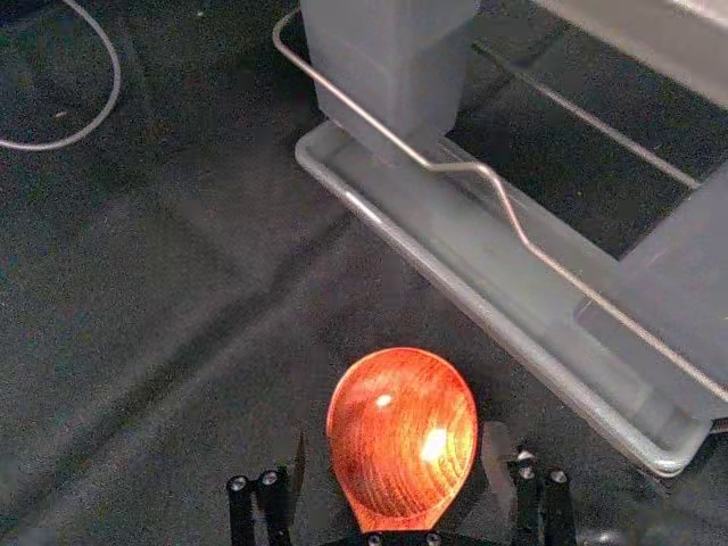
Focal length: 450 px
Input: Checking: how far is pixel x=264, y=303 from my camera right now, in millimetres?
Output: 230 millimetres
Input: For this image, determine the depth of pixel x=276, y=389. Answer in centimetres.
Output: 21.1 centimetres
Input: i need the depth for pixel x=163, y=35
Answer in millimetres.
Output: 319 millimetres
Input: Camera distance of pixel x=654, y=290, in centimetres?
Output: 13.6 centimetres
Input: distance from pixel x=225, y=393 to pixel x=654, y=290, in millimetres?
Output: 179 millimetres
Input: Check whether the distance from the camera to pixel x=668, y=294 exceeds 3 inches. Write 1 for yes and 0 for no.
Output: 1
